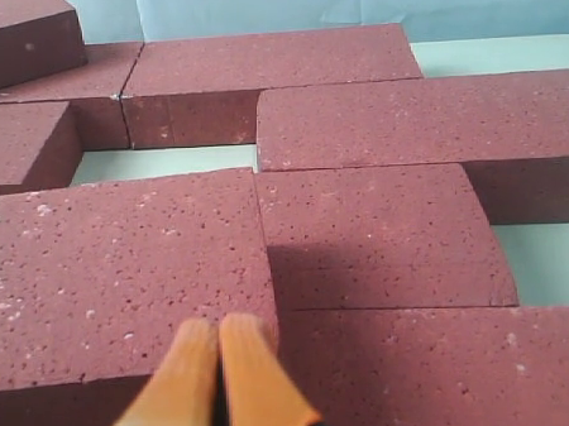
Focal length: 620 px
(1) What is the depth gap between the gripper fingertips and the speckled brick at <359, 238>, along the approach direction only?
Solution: The approach depth from the fingertips to the speckled brick at <359, 238> is about 200mm.
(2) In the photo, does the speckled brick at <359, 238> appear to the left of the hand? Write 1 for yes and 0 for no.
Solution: 0
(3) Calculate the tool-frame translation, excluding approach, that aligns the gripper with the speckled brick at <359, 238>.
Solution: The in-plane displacement from the gripper axis to the speckled brick at <359, 238> amounts to 75mm right and 63mm down.
